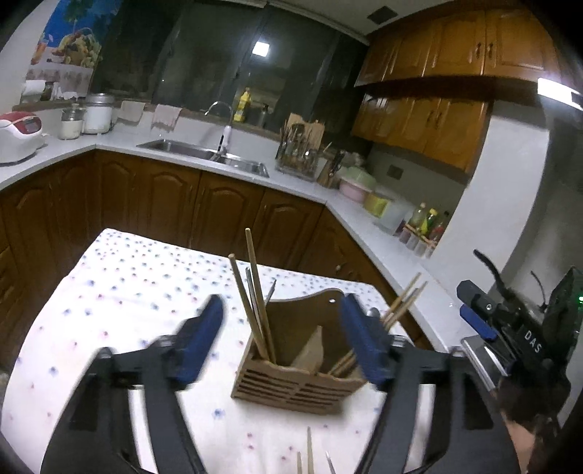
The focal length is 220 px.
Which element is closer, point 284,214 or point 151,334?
point 151,334

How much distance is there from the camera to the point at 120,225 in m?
1.14

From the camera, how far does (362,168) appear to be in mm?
1758

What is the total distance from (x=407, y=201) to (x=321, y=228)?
0.64 metres

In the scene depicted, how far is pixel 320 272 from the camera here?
1144 mm

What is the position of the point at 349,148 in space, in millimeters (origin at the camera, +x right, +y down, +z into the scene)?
(606, -798, 1805)

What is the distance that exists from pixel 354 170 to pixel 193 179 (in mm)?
1163

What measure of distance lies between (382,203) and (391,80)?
0.83m

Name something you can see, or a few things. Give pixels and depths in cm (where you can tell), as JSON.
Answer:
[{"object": "dotted tablecloth", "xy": [120, 299], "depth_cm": 30.6}, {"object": "dish rack", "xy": [299, 153], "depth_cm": 144.4}, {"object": "brown slatted utensil holder", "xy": [302, 368], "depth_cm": 22.2}, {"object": "rice cooker", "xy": [18, 135]}, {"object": "sink", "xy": [204, 155]}]

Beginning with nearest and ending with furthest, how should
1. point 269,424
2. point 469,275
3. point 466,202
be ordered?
point 269,424 → point 469,275 → point 466,202

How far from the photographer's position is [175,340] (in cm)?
7.4

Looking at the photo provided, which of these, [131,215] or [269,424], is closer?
[269,424]

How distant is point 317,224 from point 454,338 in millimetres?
996

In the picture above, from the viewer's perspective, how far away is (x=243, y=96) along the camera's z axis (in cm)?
133.9

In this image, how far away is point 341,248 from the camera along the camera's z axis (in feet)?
3.32

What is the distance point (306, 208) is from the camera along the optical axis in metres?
1.28

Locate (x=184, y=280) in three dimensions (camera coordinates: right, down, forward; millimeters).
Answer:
(-192, 82, 415)

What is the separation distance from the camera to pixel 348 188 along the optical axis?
5.173 feet
